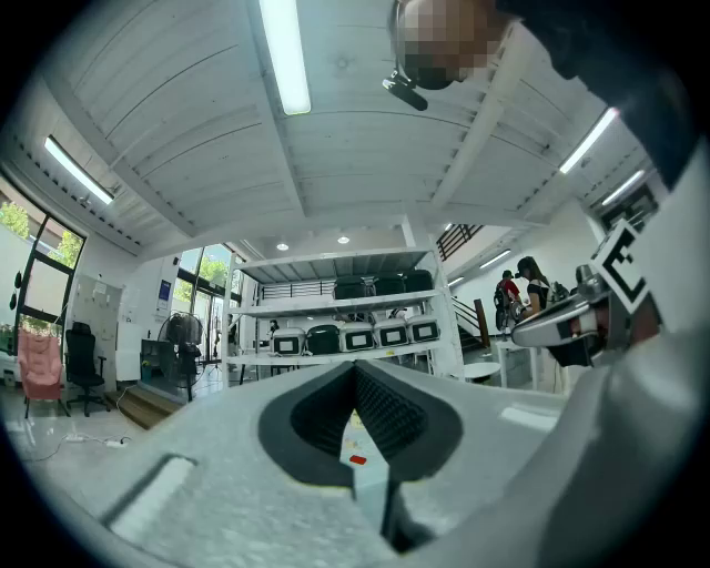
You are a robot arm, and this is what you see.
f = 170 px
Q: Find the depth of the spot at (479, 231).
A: 411 centimeters.
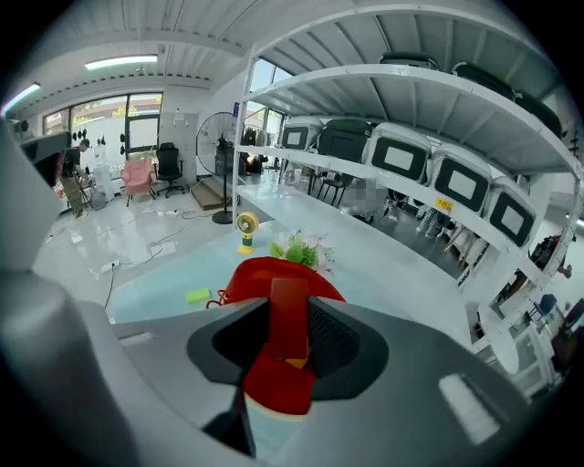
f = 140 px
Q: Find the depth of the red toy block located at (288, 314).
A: 10 centimeters.
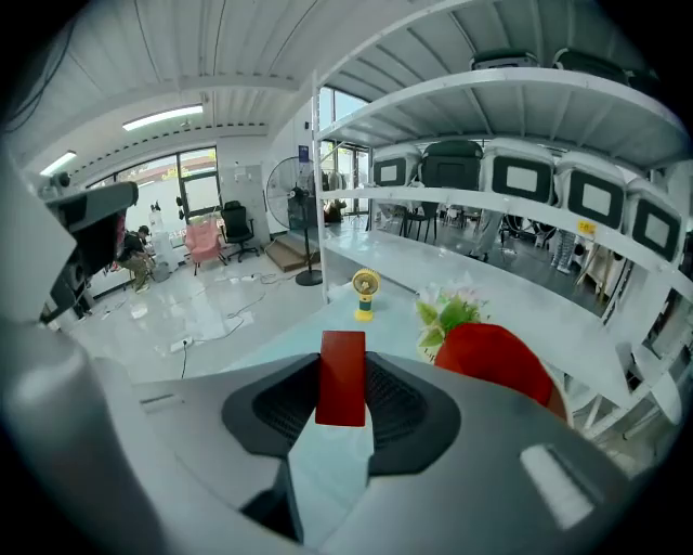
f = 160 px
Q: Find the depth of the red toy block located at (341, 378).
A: 10 centimeters.
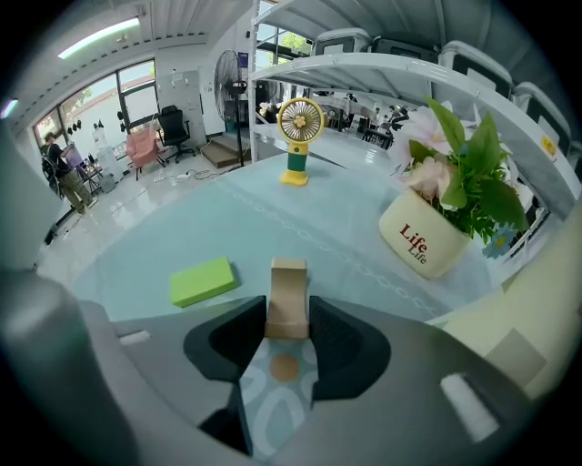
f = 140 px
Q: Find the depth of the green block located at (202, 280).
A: 11 centimeters.
